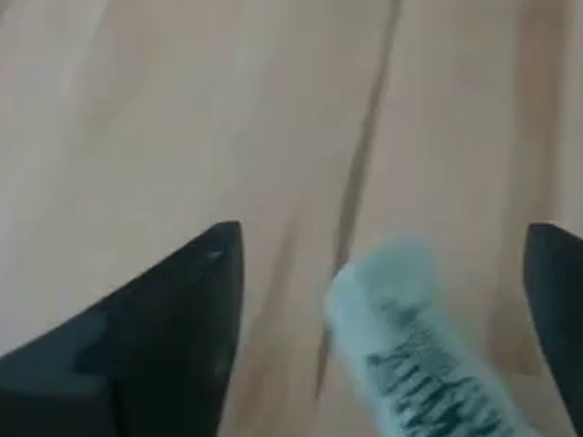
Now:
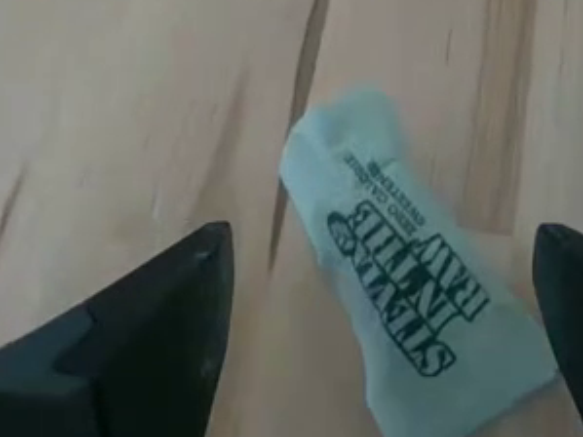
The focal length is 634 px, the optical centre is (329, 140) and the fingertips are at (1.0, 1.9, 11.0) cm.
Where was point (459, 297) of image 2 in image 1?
out of view
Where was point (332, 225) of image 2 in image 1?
[371, 366]
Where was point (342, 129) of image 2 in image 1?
[381, 278]
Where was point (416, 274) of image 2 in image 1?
[450, 415]
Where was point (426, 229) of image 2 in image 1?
[458, 372]
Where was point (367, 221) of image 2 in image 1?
[404, 364]
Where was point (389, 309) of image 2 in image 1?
out of view
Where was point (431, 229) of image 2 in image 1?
[464, 372]
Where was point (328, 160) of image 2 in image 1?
[368, 307]
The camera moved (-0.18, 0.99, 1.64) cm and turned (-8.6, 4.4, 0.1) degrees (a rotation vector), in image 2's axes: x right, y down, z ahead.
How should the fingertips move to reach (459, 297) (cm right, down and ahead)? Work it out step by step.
Match in image 1: out of view, so can't triangulate
Estimated depth: about 10.7 cm
Right of the camera = (x - centre x) * depth / focal length = (459 - 329) * 10.7 / 634 = 2.2 cm
Down from the camera = (y - centre y) * depth / focal length = (297 - 140) * 10.7 / 634 = 2.6 cm
From the fingertips = (right, down, depth) - fingertips = (2.2, 2.6, 10.7) - (1.0, 1.9, 11.0) = (1.2, 0.7, -0.3) cm
If I closed now, would that point be between the fingertips? yes
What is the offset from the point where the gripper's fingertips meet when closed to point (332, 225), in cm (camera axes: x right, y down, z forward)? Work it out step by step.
Match in image 1: (371, 366)
Lens distortion: small
Corrected for the turn = (371, 366) rotated by (8.6, -4.4, -0.1) degrees = (322, 263)
Disparity in y = 263 - 225 = 38 px
Pixels from centre = 263 - 140 = 123 px
Depth = (focal length * move down - pixels from centre * move ahead) / disparity = (634 * 0.99 - 123 * 1.64) / 38 = (627.66 - 201.72) / 38 = 425.94 / 38 = 11.2 cm
Right of the camera = (x - centre x) * depth / focal length = (332 - 329) * 11.2 / 634 = 0.1 cm
Down from the camera = (y - centre y) * depth / focal length = (225 - 140) * 11.2 / 634 = 1.5 cm
From the fingertips = (right, down, depth) - fingertips = (0.1, 1.5, 11.2) - (1.0, 1.9, 11.0) = (-0.9, -0.4, 0.2) cm
If I closed now, would that point be between the fingertips? yes
